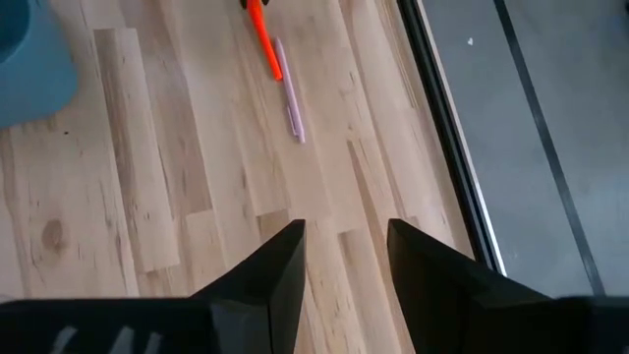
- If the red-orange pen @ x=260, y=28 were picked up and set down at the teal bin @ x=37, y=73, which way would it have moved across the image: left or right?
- Left.
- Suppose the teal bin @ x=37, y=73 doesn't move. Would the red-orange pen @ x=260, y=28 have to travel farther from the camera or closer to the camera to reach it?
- Closer.
